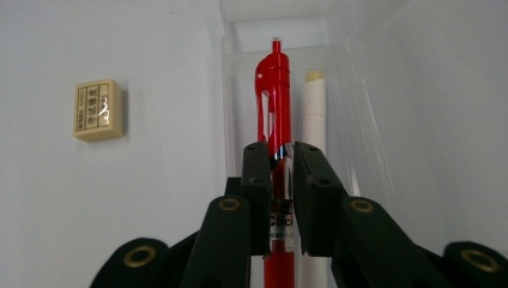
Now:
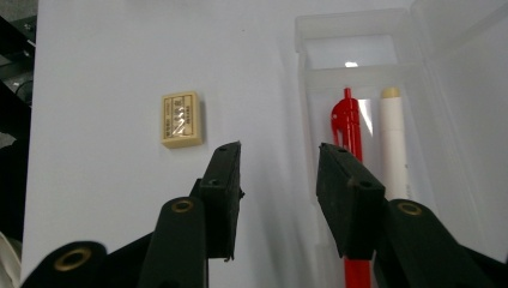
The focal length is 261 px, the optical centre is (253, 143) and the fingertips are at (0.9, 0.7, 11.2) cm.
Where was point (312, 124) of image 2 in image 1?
[237, 112]
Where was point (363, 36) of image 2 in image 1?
[297, 17]
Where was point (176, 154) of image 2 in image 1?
[95, 147]
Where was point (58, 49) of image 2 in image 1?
out of view
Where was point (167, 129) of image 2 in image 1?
[79, 120]
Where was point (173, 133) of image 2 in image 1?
[86, 125]
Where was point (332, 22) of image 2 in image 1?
[263, 2]
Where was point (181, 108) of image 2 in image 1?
[96, 98]
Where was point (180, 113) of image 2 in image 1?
[95, 103]
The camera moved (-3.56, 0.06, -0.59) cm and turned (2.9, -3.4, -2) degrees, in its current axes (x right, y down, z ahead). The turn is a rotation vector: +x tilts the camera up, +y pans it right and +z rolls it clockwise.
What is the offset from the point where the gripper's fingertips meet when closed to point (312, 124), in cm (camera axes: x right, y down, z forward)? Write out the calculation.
Match in image 1: (237, 112)
Lens distortion: small
With the camera's turn undone = (237, 112) rotated by (-2.9, 3.4, 2) degrees = (253, 125)
Disparity in x = 253 - 312 = -59 px
Pixels from centre = 253 - 253 = 0 px
Depth = (focal length × move right - pixels from centre × move ahead) / disparity = (261 × (-3.56) - 0 × (-0.59)) / (-59) = (-929.16 - 0) / (-59) = -929.16 / (-59) = 15.7 cm
Right of the camera = (x - centre x) × depth / focal length = (312 - 253) × 15.7 / 261 = 3.5 cm
Down from the camera = (y - centre y) × depth / focal length = (124 - 143) × 15.7 / 261 = -1.1 cm
Offset = (right, down, depth) - fingertips = (3.5, -1.1, 15.7) - (0.9, 0.7, 11.2) = (2.6, -1.8, 4.5) cm
Between the fingers? no
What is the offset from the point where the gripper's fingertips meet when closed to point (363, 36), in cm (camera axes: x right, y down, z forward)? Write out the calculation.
Match in image 1: (297, 17)
Lens distortion: small
With the camera's turn undone = (297, 17) rotated by (-2.9, 3.4, 2) degrees = (316, 33)
Disparity in x = 316 - 363 = -47 px
Pixels from centre = 316 - 253 = 63 px
Depth = (focal length × move right - pixels from centre × move ahead) / disparity = (261 × (-3.56) - 63 × (-0.59)) / (-47) = (-929.16 - (-37.17)) / (-47) = -891.99 / (-47) = 19.0 cm
Right of the camera = (x - centre x) × depth / focal length = (363 - 253) × 19.0 / 261 = 8.0 cm
Down from the camera = (y - centre y) × depth / focal length = (36 - 143) × 19.0 / 261 = -7.8 cm
Offset = (right, down, depth) - fingertips = (8.0, -7.8, 19.0) - (0.9, 0.7, 11.2) = (7.1, -8.5, 7.8) cm
Between the fingers? no
